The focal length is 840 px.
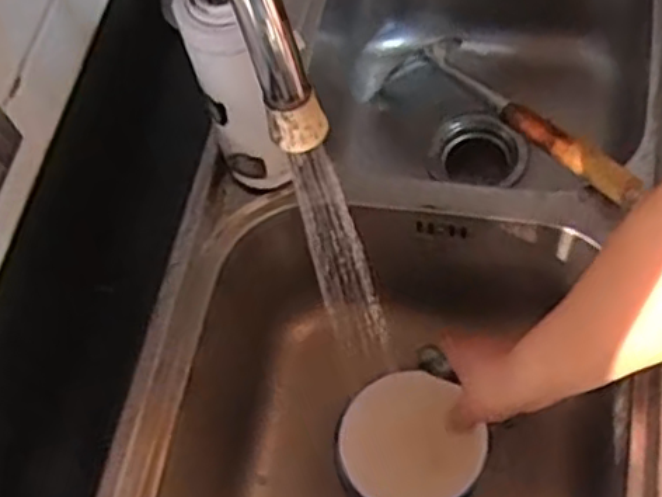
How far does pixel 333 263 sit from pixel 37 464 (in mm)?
303

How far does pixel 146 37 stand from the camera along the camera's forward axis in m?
0.767

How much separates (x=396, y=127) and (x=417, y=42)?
92 millimetres

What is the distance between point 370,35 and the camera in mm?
952

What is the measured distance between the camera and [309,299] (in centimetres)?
81.6

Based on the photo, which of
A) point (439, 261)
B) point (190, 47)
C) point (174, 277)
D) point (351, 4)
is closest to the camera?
point (190, 47)

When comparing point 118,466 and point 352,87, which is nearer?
point 118,466

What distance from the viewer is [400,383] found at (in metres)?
0.709

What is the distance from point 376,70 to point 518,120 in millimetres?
241

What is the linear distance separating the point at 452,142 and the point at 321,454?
36.5 centimetres

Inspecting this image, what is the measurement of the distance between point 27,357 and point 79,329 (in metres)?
0.043

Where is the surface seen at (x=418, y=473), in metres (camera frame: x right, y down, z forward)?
(0.076, 0.196, 0.715)

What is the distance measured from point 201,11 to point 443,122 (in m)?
0.433

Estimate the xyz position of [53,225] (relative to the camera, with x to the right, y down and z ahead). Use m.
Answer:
(-0.207, -0.015, 0.668)

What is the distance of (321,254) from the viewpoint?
506 mm

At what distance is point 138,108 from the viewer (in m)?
0.754

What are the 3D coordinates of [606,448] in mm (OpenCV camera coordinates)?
(247, 178, 724)

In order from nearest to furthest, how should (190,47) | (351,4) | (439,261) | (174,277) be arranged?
(190,47)
(174,277)
(439,261)
(351,4)

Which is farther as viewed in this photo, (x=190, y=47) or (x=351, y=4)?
(x=351, y=4)

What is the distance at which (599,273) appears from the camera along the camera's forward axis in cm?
51.8

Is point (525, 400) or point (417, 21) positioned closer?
point (525, 400)

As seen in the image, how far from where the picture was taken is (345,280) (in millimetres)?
525

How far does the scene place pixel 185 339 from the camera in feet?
2.175
